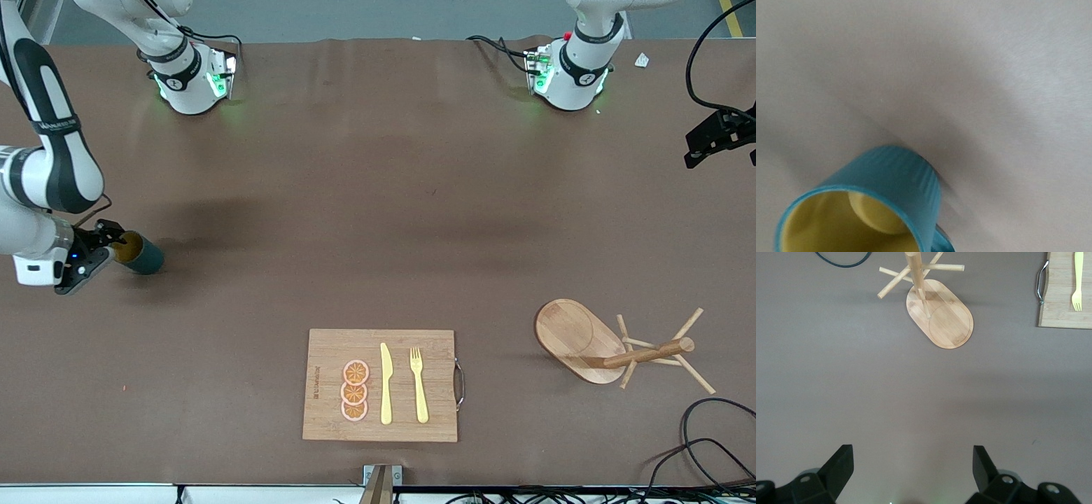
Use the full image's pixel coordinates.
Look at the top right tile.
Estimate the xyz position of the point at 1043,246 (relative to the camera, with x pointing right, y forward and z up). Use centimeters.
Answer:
(9.1, 24.3, -9.1)

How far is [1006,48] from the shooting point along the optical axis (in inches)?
8.79

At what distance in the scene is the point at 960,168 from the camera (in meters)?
0.243

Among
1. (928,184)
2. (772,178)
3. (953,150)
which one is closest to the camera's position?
(928,184)

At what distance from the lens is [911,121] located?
0.798 ft

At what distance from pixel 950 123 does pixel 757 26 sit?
15.5 centimetres

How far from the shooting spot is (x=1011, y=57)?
0.734 feet

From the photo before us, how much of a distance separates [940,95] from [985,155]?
53mm

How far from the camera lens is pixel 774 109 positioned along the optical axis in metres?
0.260

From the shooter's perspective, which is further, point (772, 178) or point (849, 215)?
point (772, 178)

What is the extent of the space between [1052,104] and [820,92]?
0.542 ft

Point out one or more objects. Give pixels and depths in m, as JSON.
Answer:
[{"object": "cup", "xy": [867, 232], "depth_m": 0.244}]

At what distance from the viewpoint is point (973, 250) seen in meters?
0.253

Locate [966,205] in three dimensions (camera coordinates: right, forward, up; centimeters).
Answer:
(3.2, 24.7, -6.0)

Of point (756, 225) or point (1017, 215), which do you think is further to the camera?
point (756, 225)

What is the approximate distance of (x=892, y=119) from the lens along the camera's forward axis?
0.805 ft

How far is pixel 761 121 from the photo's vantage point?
0.866 ft

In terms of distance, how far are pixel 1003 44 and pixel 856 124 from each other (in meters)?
0.118
